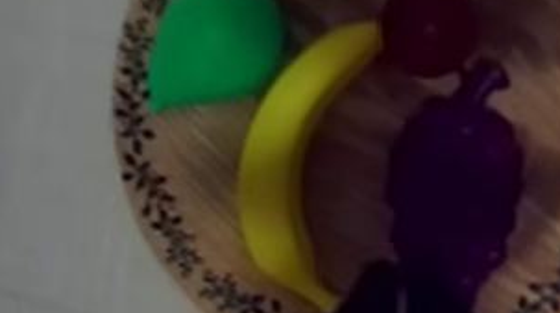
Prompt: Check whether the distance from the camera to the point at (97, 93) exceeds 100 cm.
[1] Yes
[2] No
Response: [2]

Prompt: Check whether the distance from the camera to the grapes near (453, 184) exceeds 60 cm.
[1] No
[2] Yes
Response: [1]

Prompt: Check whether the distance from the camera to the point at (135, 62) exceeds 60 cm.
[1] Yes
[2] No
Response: [2]

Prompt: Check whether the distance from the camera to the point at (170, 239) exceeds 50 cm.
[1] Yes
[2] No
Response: [2]

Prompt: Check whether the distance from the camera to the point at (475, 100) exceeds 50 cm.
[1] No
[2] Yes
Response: [1]

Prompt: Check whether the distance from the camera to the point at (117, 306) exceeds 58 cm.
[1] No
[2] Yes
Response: [1]

